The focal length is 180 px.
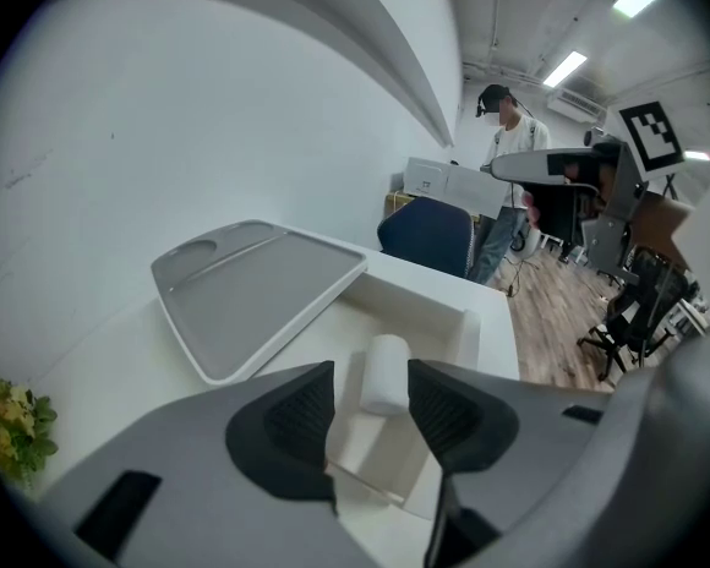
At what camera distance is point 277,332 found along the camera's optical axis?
0.424ft

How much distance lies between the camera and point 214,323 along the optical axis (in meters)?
0.129

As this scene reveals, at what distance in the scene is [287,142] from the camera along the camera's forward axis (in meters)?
0.411

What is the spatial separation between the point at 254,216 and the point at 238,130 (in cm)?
21.0

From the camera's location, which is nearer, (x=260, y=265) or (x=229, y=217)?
(x=260, y=265)

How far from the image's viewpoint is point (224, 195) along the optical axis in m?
0.340

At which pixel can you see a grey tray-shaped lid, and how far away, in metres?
(257, 291), 0.163 metres

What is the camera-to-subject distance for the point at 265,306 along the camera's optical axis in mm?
149

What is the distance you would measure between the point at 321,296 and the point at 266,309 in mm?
48

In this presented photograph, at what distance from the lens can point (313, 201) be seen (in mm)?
607

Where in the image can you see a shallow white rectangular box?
(467, 325)

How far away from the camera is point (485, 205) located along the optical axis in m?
0.865

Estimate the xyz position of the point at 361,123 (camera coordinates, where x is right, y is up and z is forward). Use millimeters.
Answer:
(21, 685, 628)

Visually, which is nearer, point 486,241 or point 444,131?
point 486,241

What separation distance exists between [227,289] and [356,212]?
83.7 cm

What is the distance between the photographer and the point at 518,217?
0.855 m

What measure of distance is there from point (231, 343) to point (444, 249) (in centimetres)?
71.8

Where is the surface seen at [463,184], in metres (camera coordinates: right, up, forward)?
(0.627, 0.578, 0.886)

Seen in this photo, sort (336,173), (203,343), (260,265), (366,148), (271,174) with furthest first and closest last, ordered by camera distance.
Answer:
(366,148) > (336,173) > (271,174) > (260,265) > (203,343)
